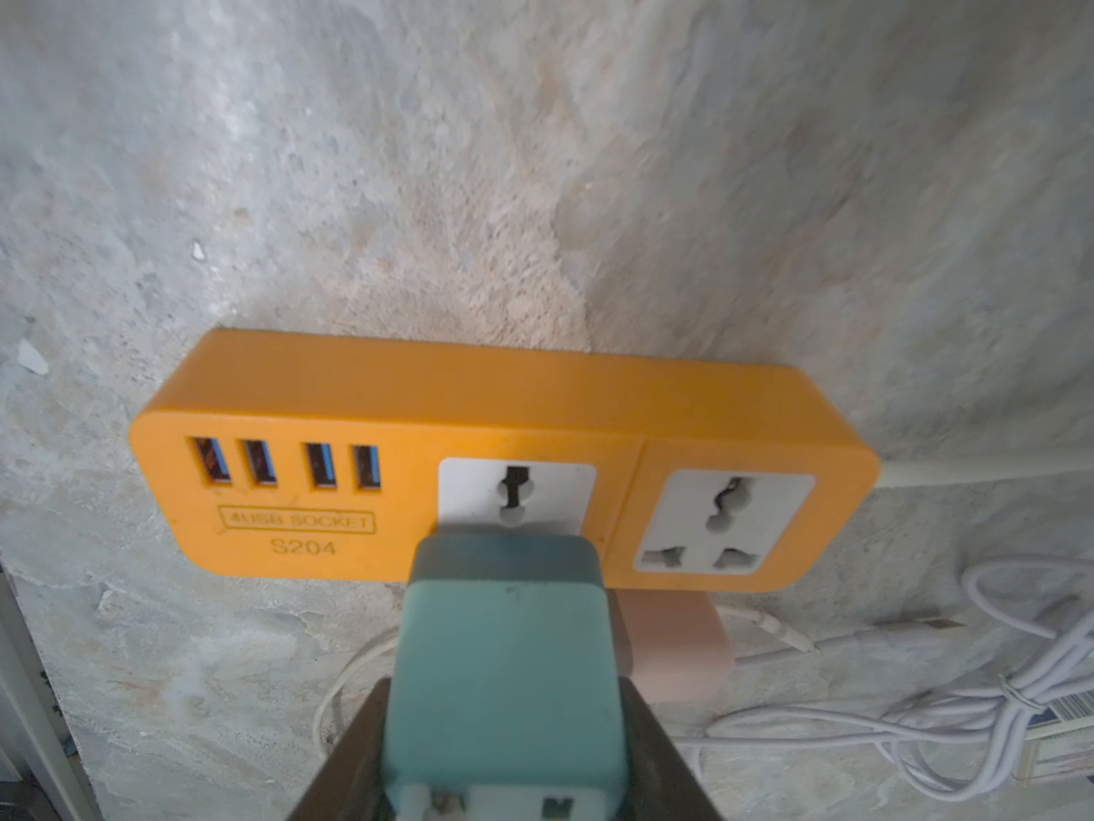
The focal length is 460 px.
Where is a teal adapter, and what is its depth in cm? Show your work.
Location: (503, 640)
Edge pixels: (393, 673), (617, 673)
Apparent span = 617 − 393 = 224 px
True span ≈ 3.7 cm
Depth = focal length × true span / apparent span = 460 × 3.7 / 224 = 7.6 cm
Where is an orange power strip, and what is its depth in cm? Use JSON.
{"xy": [503, 419], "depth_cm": 9.0}
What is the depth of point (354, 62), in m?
0.083
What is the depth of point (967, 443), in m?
0.139
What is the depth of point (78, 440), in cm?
12.8
